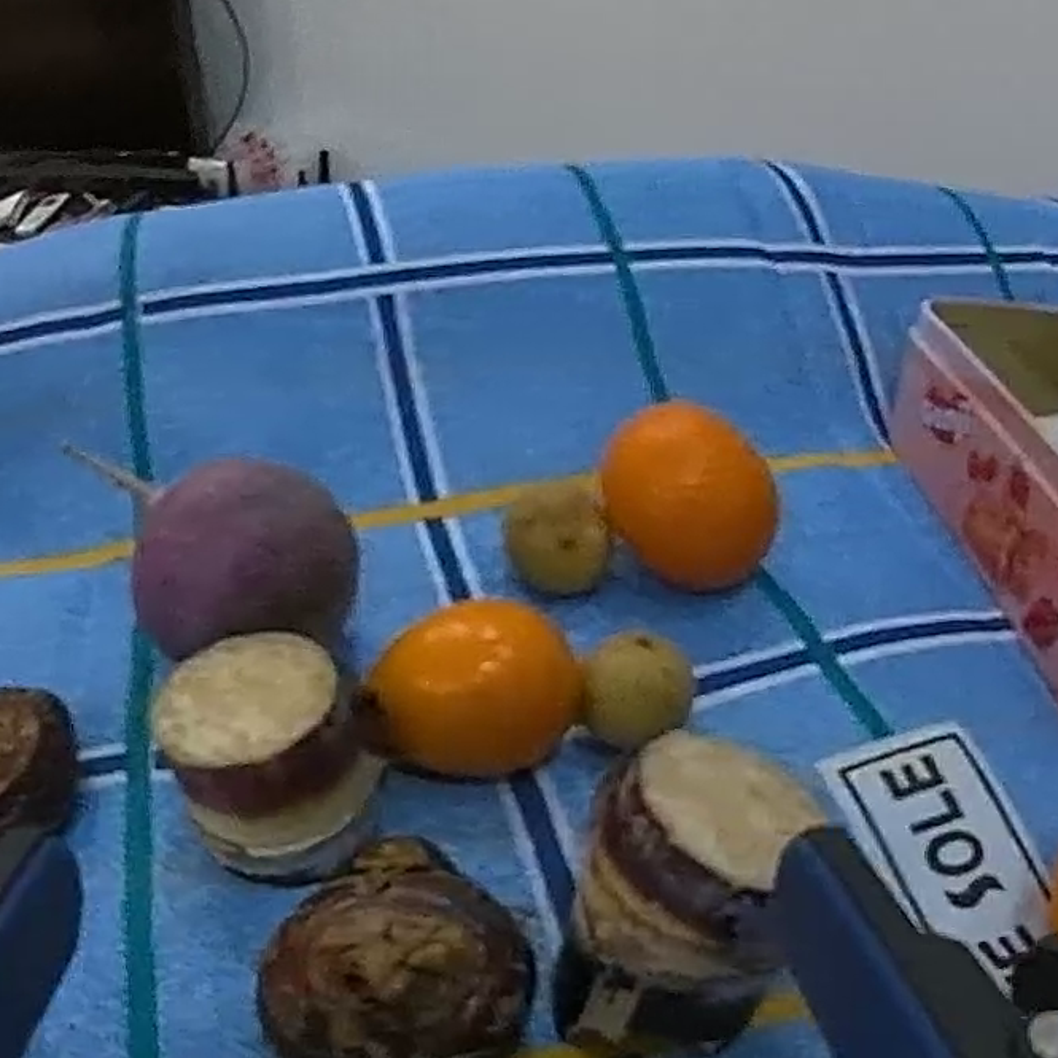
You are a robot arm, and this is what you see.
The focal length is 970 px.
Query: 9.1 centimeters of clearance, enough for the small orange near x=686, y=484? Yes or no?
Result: Yes
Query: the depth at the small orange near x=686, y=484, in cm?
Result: 22.1
